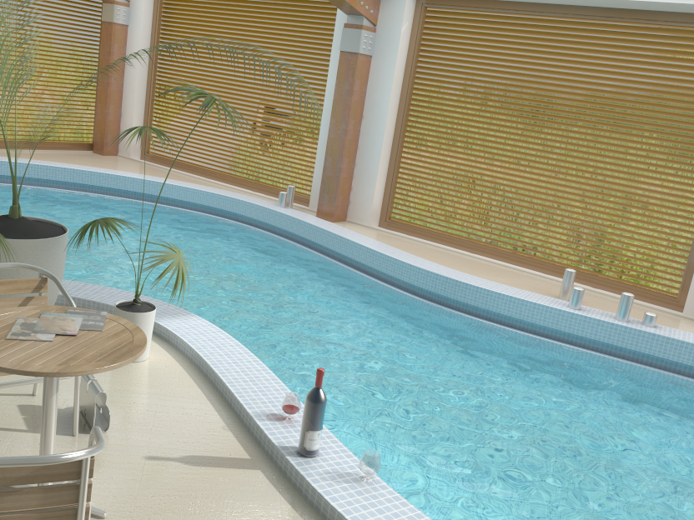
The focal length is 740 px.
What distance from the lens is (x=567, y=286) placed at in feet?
24.9

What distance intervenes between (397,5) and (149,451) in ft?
23.9

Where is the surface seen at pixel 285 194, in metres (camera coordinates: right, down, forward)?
(-0.82, -0.87, 9.88)

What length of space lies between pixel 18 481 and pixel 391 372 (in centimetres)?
384

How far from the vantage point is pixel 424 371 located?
5798 millimetres

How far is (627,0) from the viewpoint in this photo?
25.4 feet

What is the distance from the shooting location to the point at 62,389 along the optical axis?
396 cm

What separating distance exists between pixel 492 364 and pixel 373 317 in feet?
4.18

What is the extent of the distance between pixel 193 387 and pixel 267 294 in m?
2.91

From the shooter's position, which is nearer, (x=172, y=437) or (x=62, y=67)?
(x=172, y=437)

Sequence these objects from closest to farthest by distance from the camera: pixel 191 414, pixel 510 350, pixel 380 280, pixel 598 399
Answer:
1. pixel 191 414
2. pixel 598 399
3. pixel 510 350
4. pixel 380 280

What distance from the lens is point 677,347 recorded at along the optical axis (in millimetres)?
6600

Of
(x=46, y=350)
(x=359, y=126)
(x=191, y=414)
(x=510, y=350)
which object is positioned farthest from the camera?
(x=359, y=126)

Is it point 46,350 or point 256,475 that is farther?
point 256,475

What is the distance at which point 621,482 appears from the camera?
4503 millimetres

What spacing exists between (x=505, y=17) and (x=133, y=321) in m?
6.49

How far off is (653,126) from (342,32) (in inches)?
154

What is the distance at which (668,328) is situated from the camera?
6.88 metres

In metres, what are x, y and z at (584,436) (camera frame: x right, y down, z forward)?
(1.62, 1.20, 5.08)

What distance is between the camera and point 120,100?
12.6 metres

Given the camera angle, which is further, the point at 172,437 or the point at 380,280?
the point at 380,280

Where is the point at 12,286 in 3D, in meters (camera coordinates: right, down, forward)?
(-1.62, 0.13, 3.53)

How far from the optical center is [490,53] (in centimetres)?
917
